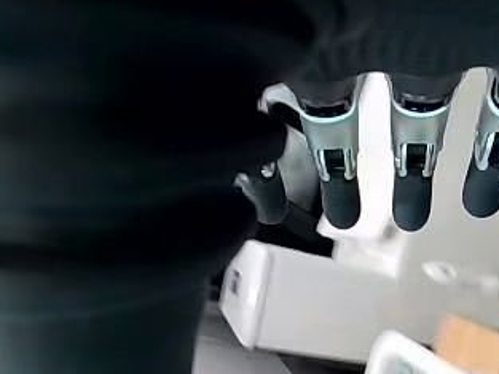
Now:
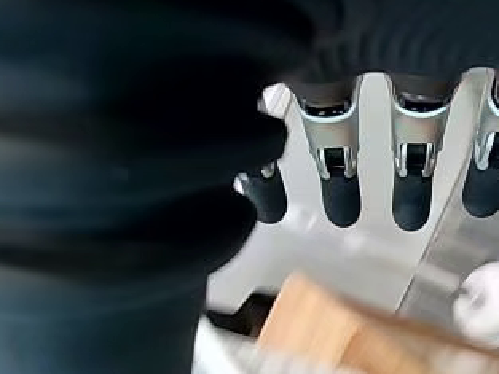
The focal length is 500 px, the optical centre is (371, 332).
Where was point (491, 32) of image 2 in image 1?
on the gripper
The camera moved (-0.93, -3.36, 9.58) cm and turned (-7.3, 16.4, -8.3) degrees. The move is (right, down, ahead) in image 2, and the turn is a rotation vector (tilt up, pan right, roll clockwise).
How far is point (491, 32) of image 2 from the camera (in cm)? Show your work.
Match in image 1: it moves with the camera, so can't triangulate
Depth ≈ 7.0 cm
